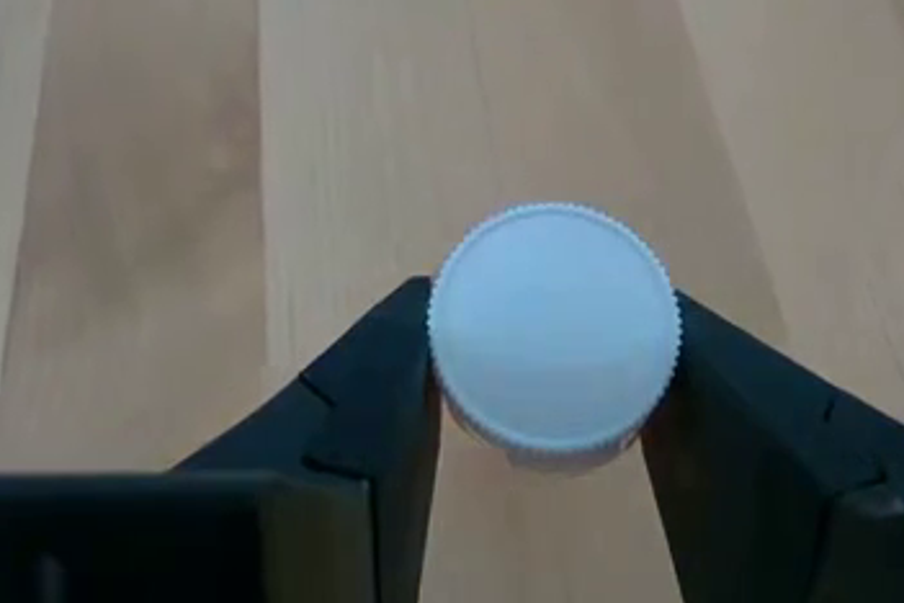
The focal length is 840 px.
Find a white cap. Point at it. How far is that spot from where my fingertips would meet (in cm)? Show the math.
Where the fingertips would meet: pixel (548, 324), depth ≈ 11.0 cm
White cap: pixel (552, 300), depth ≈ 8.7 cm
Forward = object depth - fingertip depth = 8.7 - 11.0 = -2.3 cm
Right of the fingertips ≈ -0.2 cm
Down from the fingertips ≈ -0.6 cm
Straight-line distance = √(forward² + right² + down²) = √((-2.3)² + (-0.2)² + (-0.6)²) = 2.4 cm
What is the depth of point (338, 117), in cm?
17.4
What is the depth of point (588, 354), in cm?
8.4
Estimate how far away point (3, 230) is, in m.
0.162
